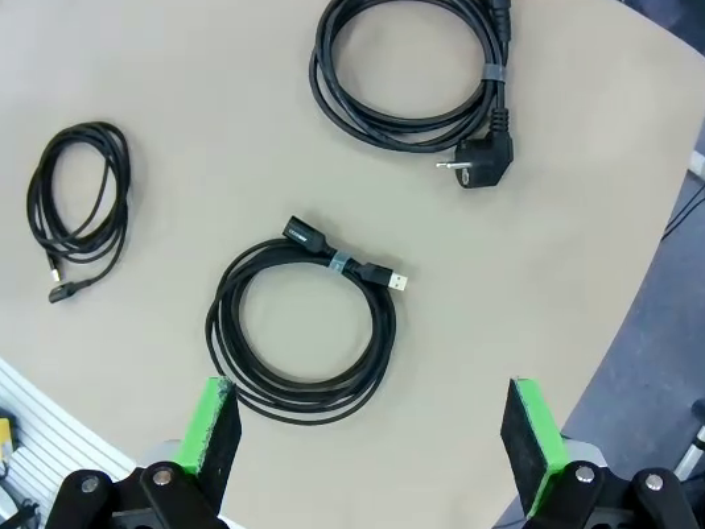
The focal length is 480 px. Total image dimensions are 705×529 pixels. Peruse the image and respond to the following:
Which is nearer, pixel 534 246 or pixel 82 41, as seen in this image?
pixel 534 246

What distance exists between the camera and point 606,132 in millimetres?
334

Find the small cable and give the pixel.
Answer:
(78,201)

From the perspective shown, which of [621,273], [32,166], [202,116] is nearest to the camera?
[621,273]

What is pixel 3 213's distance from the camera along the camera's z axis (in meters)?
0.448

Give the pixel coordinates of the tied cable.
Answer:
[301, 326]

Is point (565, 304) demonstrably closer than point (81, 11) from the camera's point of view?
Yes

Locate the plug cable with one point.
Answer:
(415, 63)

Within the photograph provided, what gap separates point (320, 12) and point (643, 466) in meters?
1.504

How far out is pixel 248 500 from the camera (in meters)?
0.425

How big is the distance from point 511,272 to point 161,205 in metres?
0.305

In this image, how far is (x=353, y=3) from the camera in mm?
347

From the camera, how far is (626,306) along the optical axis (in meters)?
0.345

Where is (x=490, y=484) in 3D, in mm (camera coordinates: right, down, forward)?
(122, 194, 381)

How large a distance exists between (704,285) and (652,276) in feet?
0.601

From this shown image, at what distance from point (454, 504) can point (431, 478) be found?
0.036m

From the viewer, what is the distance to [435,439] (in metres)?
0.385

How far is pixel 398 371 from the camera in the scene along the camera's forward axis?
385 mm

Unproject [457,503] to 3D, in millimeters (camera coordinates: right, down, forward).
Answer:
(94, 215, 387)

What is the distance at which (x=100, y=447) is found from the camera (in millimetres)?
633
